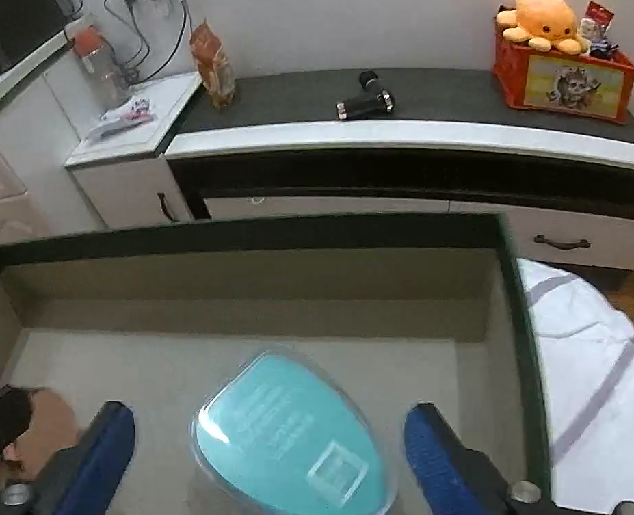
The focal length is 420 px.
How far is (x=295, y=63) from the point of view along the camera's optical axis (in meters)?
1.090

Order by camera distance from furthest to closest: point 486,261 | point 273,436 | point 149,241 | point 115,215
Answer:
point 115,215 → point 149,241 → point 486,261 → point 273,436

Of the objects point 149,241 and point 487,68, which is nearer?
point 149,241

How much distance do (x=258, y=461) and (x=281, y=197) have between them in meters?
0.872

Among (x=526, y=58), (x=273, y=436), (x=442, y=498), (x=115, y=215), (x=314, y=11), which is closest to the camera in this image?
(x=442, y=498)

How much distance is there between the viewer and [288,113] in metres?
0.949

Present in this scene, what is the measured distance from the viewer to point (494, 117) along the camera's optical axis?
2.779 feet

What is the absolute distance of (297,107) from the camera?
3.165 ft

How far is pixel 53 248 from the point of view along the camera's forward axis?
0.648 feet

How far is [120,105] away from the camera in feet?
3.542

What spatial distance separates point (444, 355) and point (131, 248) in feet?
0.509

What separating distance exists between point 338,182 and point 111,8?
84.0cm

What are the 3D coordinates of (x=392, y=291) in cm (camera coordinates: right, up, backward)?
(3.4, -1.5, -18.8)

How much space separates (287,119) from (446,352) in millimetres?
840

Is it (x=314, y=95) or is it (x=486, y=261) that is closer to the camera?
(x=486, y=261)

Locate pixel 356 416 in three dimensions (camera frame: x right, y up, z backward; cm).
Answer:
(1.4, -5.3, -13.6)

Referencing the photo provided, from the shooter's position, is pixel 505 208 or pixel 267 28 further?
pixel 267 28

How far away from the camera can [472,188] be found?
34.26 inches

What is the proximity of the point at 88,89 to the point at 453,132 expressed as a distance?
973 mm

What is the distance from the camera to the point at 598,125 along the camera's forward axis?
0.803 meters

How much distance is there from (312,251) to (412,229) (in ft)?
0.143

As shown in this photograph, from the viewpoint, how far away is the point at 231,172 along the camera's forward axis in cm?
94.4

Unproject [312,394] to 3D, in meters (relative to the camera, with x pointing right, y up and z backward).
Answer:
(-0.001, -0.047, -0.139)
